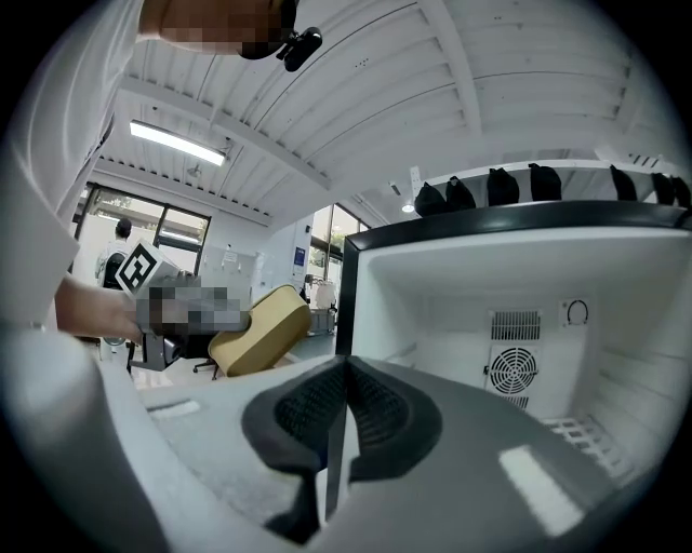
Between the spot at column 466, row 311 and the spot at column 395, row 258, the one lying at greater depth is the spot at column 466, row 311.
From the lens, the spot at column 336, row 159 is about 181.9 centimetres away.
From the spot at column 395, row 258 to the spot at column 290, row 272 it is 375.8 centimetres.
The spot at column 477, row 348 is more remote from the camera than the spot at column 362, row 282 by 7.0 centimetres.
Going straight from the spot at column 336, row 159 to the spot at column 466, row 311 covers 222.0 centimetres.
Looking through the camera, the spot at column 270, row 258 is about 329.4 centimetres away.
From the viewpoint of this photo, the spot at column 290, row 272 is 364.6 centimetres away.
